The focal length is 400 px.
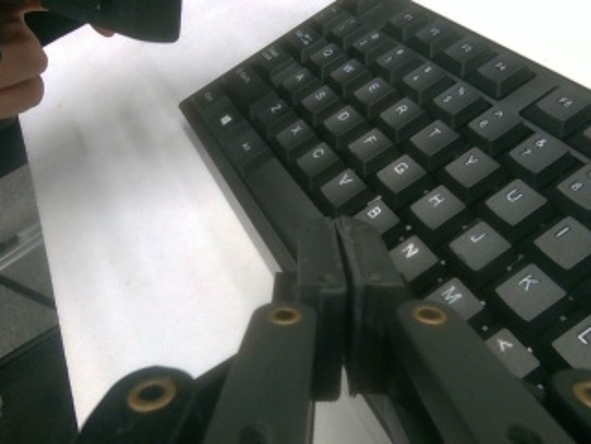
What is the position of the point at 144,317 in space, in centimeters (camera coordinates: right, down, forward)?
(-6.2, 3.9, 16.6)

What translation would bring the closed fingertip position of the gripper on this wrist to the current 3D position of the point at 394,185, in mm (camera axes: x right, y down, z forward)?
(25, -19, 29)

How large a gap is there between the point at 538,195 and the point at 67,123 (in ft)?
0.883

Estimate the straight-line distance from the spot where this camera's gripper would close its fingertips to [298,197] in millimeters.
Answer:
46

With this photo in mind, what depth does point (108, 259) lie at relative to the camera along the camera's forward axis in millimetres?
188

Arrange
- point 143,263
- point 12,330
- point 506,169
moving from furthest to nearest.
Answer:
point 12,330 → point 143,263 → point 506,169

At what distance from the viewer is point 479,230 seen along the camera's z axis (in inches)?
4.88

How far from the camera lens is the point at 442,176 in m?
0.141

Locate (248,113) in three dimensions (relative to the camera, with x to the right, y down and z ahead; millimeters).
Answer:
(-22, -52, 192)

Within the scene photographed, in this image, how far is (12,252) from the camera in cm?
113.6

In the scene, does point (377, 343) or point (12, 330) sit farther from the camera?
point (12, 330)

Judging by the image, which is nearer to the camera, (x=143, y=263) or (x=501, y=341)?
(x=501, y=341)

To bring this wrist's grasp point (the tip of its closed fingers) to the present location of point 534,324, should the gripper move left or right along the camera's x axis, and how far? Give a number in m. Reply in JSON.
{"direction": "right", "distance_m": 0.054}

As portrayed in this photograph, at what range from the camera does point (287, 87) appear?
189 mm

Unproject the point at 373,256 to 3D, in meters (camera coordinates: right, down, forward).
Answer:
(0.016, 0.007, 0.080)

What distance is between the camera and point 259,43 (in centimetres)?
25.3

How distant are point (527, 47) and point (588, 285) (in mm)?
133

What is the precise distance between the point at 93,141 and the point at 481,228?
22.1cm

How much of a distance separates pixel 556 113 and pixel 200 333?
15.1 cm

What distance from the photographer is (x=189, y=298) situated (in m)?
0.165

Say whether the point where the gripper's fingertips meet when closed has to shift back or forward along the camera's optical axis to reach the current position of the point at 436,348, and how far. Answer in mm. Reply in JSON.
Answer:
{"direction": "back", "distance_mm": 54}

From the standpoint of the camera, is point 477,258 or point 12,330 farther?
point 12,330

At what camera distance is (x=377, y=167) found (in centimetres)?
15.3

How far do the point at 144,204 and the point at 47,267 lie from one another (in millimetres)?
1058

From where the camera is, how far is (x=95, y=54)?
0.992 ft

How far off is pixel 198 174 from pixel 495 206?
0.137 meters

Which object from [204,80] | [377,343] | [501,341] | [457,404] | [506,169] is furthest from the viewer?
[204,80]
